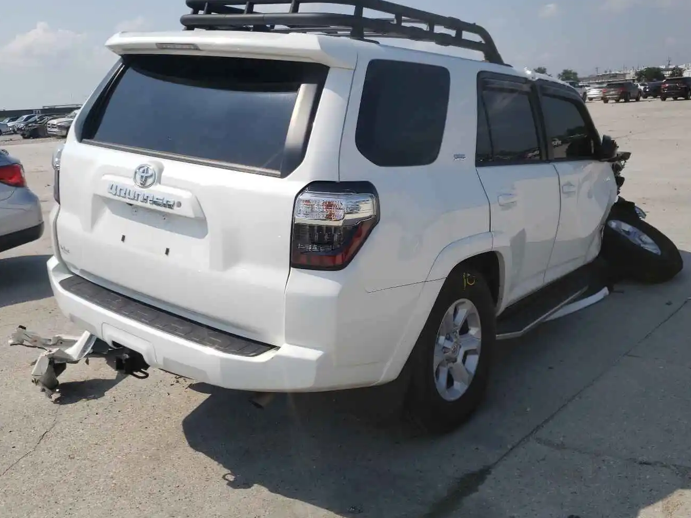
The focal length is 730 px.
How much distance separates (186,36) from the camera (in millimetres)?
3348

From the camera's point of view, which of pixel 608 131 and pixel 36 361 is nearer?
pixel 36 361

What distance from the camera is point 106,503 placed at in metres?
3.29

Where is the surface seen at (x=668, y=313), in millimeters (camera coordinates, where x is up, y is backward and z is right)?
(-425, -5647, 2526)

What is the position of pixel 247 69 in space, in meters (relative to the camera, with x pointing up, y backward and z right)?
(0.84, -3.24, -0.43)

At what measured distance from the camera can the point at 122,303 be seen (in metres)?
3.52

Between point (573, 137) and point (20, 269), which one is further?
point (20, 269)

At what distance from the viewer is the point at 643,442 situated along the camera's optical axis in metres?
3.68

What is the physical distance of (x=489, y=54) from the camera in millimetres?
4422

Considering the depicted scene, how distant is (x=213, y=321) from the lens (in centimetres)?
319

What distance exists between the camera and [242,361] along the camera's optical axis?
9.73 ft

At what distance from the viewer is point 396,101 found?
11.0 ft

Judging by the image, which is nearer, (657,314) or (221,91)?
(221,91)

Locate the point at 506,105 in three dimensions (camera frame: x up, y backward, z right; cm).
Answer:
(91, -428, 95)

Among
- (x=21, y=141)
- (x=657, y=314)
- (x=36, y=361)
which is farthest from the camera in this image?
(x=21, y=141)

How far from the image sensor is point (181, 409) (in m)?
4.17

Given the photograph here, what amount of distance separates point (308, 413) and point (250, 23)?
211cm

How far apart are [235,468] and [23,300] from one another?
12.2 ft

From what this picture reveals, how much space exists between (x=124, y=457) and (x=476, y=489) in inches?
68.3

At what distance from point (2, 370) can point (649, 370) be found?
13.7 ft

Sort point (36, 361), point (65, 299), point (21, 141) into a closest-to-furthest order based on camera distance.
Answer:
point (65, 299), point (36, 361), point (21, 141)

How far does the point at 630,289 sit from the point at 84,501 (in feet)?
15.8

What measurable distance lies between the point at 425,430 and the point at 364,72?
175cm
